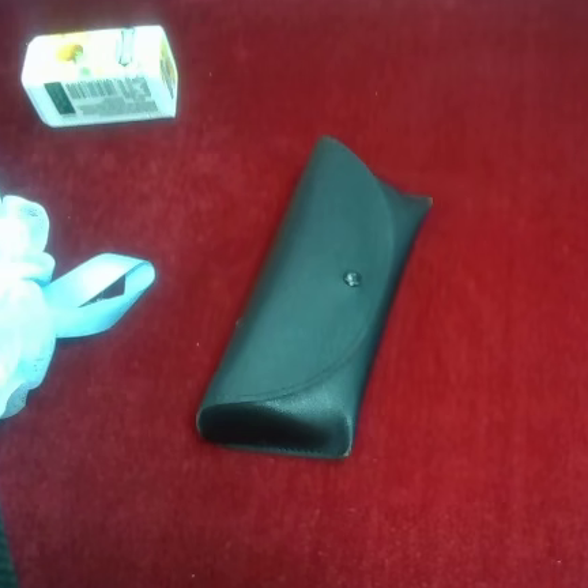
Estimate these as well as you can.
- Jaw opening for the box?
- 2.0 inches.
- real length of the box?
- 3.3 inches.
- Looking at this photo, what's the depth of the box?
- 18.3 inches.
